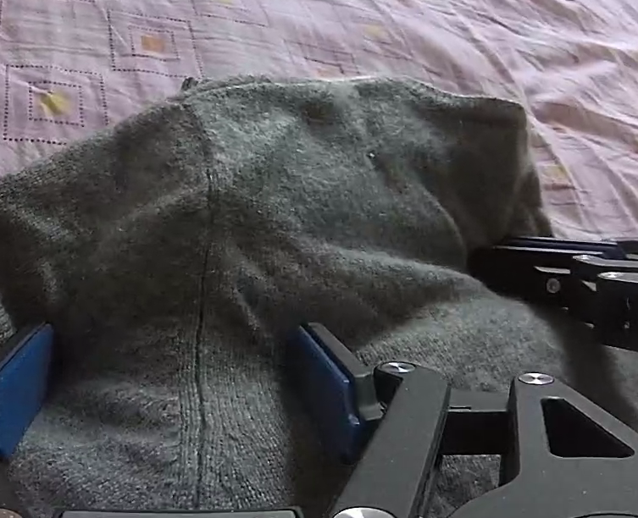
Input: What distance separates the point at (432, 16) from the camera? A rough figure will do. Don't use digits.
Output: Fifteen inches
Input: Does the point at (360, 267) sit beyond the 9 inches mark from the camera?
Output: No
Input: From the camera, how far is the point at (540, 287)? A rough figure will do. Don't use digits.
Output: Eight inches
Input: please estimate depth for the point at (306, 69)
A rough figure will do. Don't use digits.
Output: Eleven inches
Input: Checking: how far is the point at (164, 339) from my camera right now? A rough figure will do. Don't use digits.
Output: Six inches
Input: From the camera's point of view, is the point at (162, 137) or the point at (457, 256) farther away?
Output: The point at (457, 256)
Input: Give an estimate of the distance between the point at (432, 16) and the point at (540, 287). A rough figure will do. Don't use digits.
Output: Nine inches
